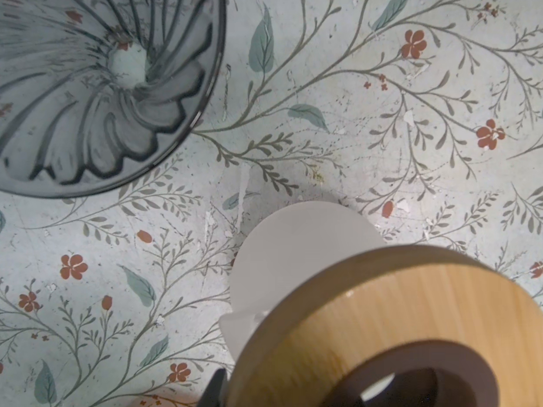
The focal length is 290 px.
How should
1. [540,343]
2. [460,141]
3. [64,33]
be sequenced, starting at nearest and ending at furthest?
[540,343] → [64,33] → [460,141]

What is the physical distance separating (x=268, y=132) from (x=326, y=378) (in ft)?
0.454

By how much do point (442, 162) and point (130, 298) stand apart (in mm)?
221

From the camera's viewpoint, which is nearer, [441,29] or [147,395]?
[441,29]

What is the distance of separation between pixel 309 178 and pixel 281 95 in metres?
0.049

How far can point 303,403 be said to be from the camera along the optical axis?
0.068 metres

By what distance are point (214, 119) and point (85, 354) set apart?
17.0 centimetres

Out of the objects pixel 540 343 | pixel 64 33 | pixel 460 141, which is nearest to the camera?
pixel 540 343

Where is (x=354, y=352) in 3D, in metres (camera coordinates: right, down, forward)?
(0.020, 0.033, 0.068)

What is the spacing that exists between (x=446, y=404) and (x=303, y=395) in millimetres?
54

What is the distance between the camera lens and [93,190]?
0.101m

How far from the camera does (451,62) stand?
7.18 inches

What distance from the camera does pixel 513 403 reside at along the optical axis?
0.082m

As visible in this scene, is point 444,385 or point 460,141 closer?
point 444,385

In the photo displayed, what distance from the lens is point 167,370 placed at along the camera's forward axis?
202mm

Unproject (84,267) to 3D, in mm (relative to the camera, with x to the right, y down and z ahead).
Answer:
(-117, 38, 186)

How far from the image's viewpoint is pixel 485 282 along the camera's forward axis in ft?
0.230

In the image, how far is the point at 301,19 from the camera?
0.172 meters

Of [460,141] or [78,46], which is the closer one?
[78,46]

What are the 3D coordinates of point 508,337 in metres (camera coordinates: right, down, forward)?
(0.064, 0.034, 0.076)

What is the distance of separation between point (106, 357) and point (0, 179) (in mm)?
147

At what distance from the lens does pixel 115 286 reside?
0.189 metres

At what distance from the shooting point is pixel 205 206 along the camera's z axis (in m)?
0.185
